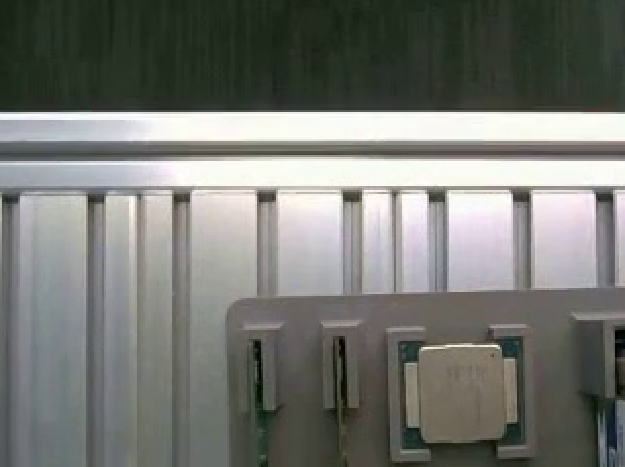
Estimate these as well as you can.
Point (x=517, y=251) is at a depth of 0.37m.
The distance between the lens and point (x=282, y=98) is 1.26m.
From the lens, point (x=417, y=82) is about 1.25m away.
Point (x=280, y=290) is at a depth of 0.38m.
